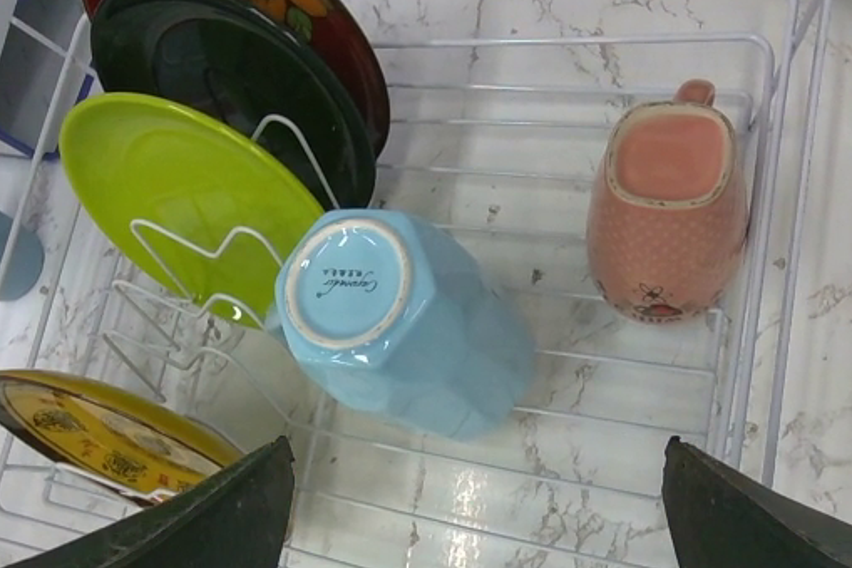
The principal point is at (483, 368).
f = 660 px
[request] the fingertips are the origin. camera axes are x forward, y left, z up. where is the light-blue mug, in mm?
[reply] (65, 29, 39)
